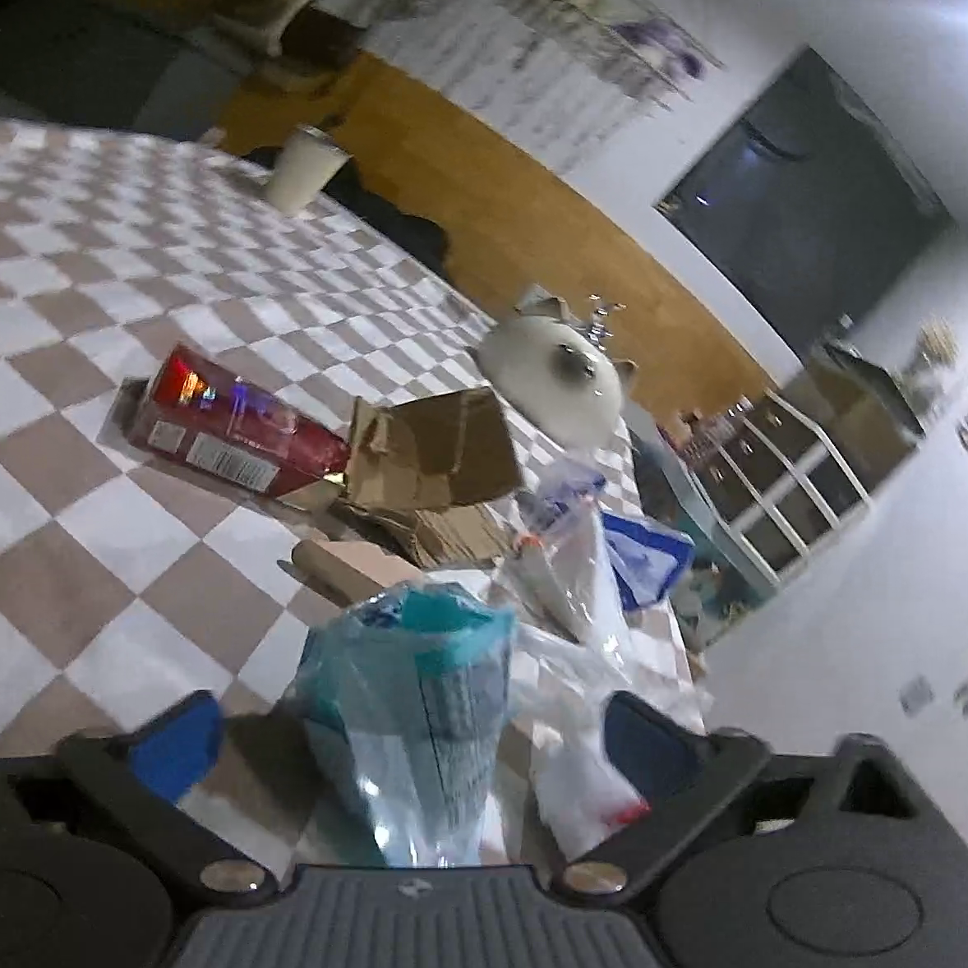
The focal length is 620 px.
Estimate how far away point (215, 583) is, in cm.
20.1
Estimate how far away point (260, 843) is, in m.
0.145
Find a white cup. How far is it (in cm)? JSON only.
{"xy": [312, 158], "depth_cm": 59.7}
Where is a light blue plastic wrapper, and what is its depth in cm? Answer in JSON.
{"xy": [398, 692], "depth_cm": 14.4}
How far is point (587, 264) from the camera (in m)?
1.421
